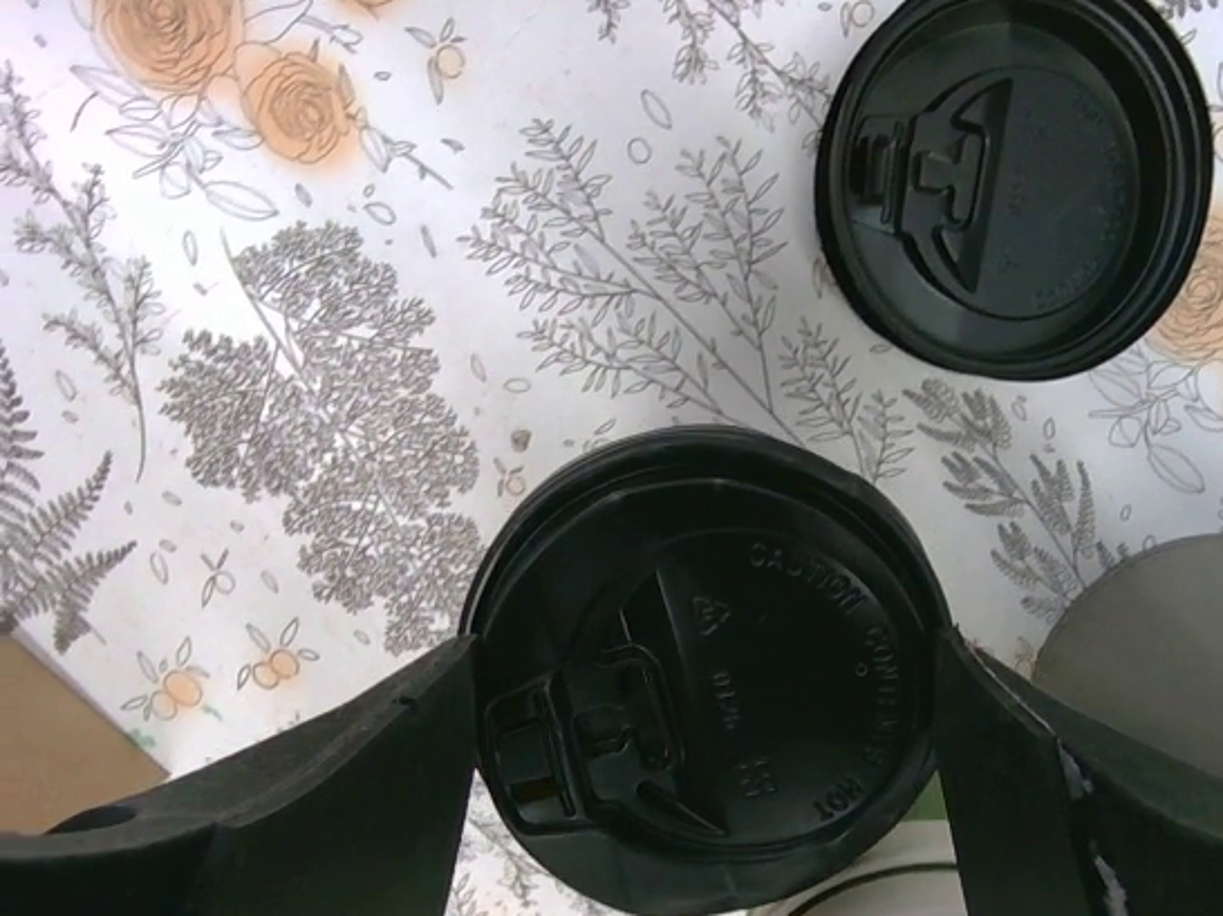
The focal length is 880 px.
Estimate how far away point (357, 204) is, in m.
0.244
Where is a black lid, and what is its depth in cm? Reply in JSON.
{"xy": [1018, 157], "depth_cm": 20.8}
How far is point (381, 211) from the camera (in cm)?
24.4
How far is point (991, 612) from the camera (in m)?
0.267
